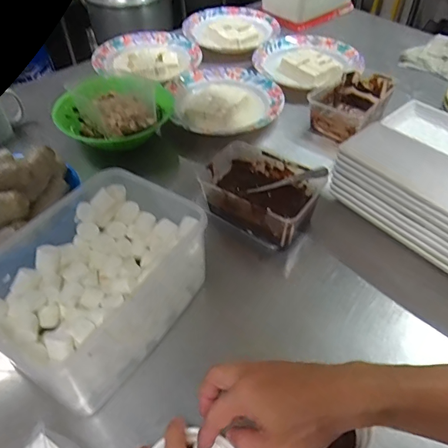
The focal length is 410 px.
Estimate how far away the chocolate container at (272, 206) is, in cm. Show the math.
Opposite edges: (206, 166), (311, 215)
True size ≈ 18.0 cm
Size in the image = sqrt((311 - 206)^2 + (215 - 166)^2) = 116 px
Depth = focal length * true size / size in the image = 410 * 18.0 / 116 = 63.6 cm
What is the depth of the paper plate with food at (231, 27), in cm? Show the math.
Opposite edges: (182, 28), (279, 32)
True size ≈ 25.9 cm
Size in the image = sqrt((279 - 182)^2 + (32 - 28)^2) = 97 px
Depth = focal length * true size / size in the image = 410 * 25.9 / 97 = 109.5 cm
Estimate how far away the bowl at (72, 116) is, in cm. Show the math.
Opposite edges: (52, 121), (173, 112)
True size ≈ 22.7 cm
Size in the image = sqrt((173 - 52)^2 + (121 - 112)^2) = 121 px
Depth = focal length * true size / size in the image = 410 * 22.7 / 121 = 76.9 cm
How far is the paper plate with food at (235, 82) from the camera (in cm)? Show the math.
Opposite edges: (171, 116), (285, 102)
True size ≈ 23.5 cm
Size in the image = sqrt((285 - 171)^2 + (116 - 102)^2) = 115 px
Depth = focal length * true size / size in the image = 410 * 23.5 / 115 = 83.8 cm
